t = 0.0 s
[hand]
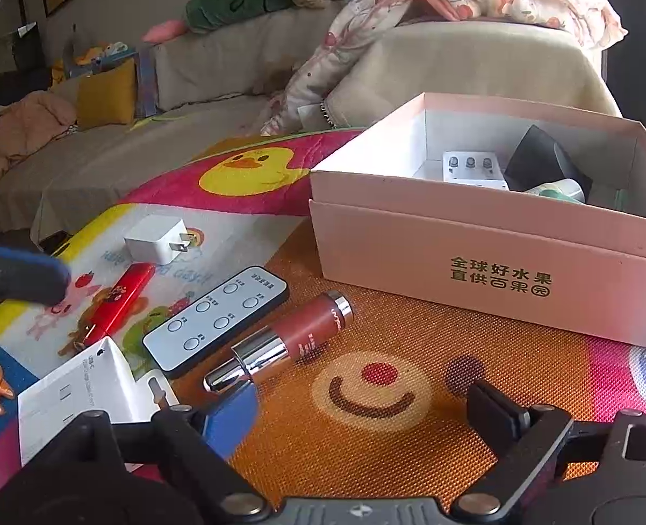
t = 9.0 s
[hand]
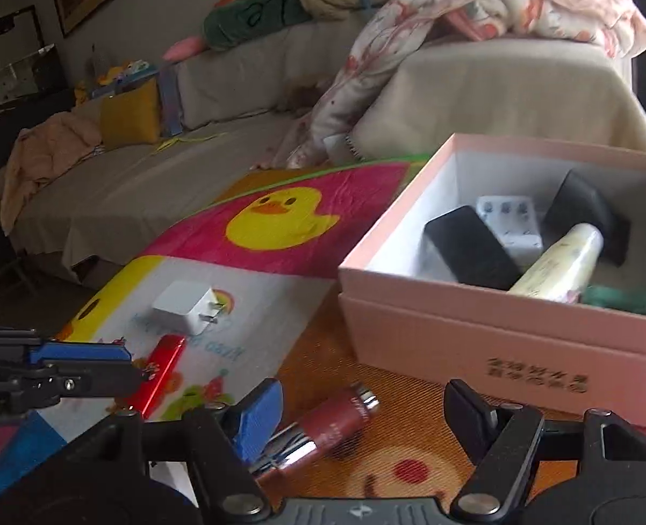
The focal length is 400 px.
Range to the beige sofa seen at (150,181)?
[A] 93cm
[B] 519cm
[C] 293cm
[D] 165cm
[A] 93cm
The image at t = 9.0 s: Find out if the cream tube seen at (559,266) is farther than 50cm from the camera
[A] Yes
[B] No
[B] No
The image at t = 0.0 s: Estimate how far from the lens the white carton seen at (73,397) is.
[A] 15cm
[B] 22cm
[A] 15cm
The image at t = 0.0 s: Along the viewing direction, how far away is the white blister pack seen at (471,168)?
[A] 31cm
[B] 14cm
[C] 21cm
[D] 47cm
[A] 31cm
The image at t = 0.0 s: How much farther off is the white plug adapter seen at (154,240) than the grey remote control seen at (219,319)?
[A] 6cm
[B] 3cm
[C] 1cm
[A] 6cm
